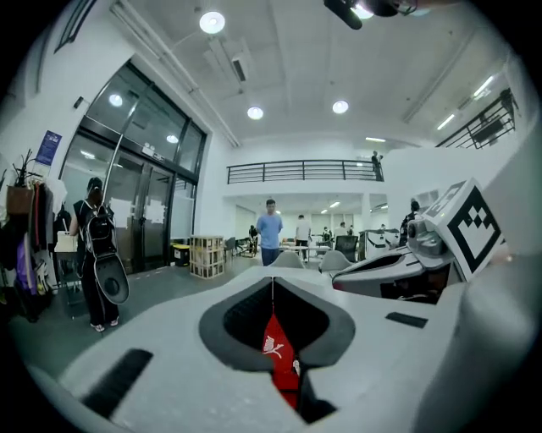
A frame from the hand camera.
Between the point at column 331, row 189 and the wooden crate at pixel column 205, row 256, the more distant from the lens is the point at column 331, row 189.
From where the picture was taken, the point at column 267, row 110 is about three hundred fifty-one centimetres away.
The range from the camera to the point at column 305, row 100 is three hundred five centimetres.
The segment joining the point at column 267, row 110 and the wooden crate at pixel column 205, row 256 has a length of four hundred sixty-one centimetres.
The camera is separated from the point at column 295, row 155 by four hundred forty-six centimetres.
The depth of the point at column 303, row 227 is four hundred thirty-three centimetres.
